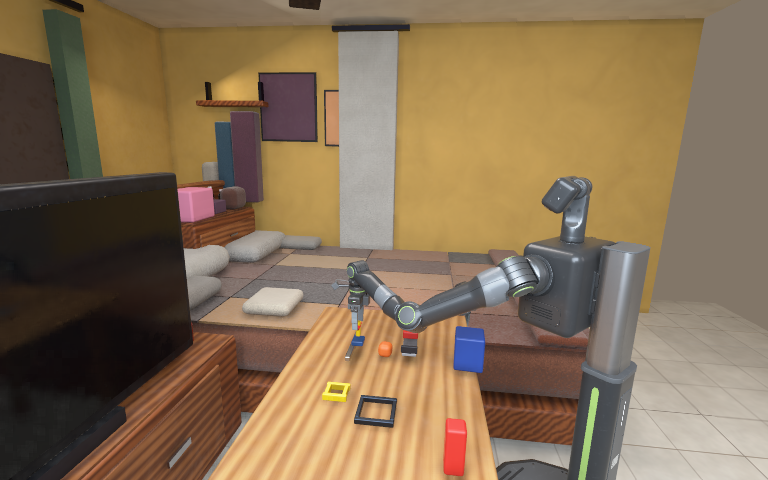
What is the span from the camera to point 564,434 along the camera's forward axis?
2000 mm

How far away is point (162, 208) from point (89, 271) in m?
0.399

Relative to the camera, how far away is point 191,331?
5.945 feet

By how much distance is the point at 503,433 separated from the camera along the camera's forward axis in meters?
2.042

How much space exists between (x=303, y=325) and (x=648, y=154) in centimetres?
345.5

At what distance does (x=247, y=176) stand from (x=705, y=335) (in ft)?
14.885

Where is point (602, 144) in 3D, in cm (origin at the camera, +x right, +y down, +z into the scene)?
(203.9, -89.1, 357.3)

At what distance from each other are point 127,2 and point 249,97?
1162 mm

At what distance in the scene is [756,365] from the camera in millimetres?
2937

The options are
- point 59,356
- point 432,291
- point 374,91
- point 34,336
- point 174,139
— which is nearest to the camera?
point 34,336

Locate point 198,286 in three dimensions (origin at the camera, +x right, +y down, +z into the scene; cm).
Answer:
(-119.1, 29.9, 245.8)

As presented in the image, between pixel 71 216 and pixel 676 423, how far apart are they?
3139 millimetres

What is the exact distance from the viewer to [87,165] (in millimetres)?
2917

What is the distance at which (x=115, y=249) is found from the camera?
1330 mm

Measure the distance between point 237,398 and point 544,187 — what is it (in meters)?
3.180

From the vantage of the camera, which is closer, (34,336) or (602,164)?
(34,336)

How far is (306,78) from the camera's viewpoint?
3.743 metres

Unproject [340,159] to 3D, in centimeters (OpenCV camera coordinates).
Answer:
(-42.6, -78.9, 375.0)

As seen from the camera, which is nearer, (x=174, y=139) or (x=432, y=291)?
(x=432, y=291)

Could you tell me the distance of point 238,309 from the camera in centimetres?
239.2

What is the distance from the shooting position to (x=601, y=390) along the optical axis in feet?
3.721

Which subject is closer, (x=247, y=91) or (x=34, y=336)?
(x=34, y=336)

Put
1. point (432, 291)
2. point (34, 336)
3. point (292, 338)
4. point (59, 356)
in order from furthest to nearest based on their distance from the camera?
point (432, 291) > point (292, 338) > point (59, 356) > point (34, 336)
